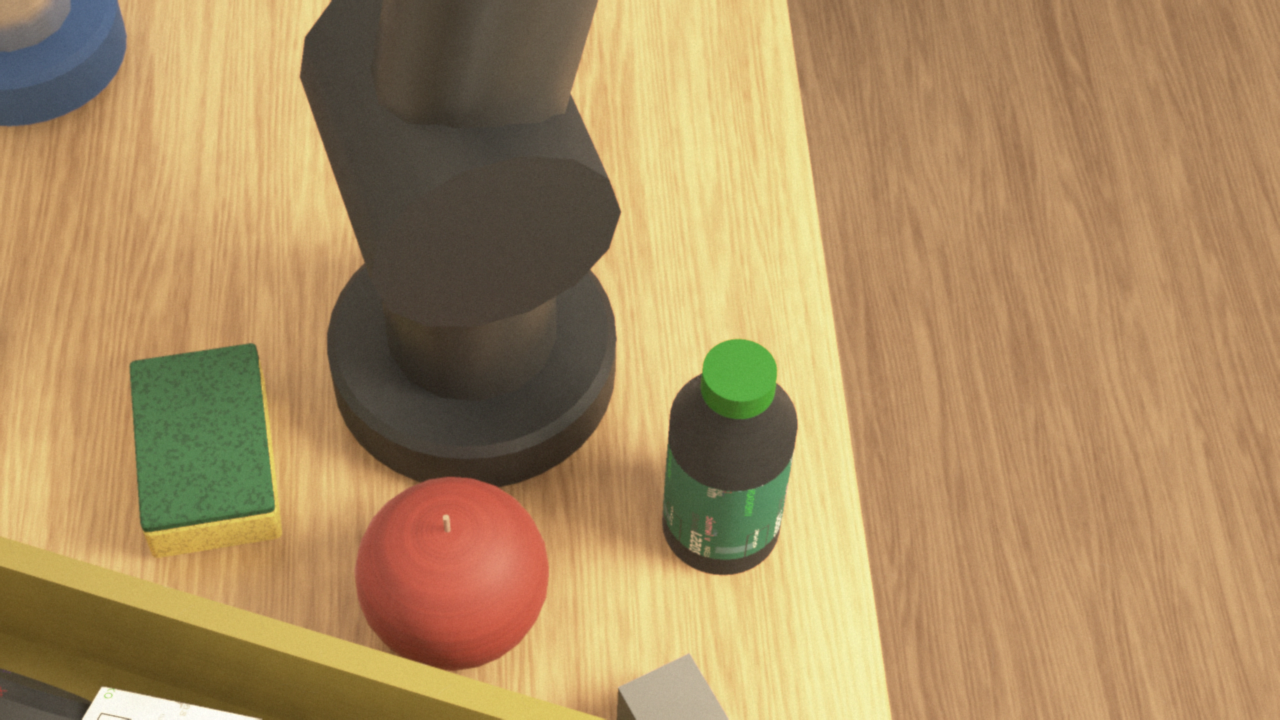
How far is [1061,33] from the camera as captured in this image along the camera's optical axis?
6.236 ft

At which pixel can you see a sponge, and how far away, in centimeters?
[203, 451], 85.4 centimeters

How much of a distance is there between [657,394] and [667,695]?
0.560 feet

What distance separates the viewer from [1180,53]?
189.0 cm

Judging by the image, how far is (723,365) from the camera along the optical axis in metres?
0.773

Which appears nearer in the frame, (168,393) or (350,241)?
(168,393)

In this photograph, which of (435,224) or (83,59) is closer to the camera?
(435,224)

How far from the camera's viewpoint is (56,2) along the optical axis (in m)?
0.975

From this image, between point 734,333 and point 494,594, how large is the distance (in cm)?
21.2

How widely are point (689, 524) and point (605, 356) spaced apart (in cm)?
9.5

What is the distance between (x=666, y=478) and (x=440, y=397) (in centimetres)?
11.1

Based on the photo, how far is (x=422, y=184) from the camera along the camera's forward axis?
0.713 metres

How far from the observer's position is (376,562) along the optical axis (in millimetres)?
788

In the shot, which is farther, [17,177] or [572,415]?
[17,177]

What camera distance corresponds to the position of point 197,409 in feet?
2.841

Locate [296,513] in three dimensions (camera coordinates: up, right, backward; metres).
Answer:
(-0.069, -0.154, -0.872)

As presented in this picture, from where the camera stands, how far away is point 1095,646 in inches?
60.33

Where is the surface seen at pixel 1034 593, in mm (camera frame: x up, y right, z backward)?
(-187, 315, -1557)
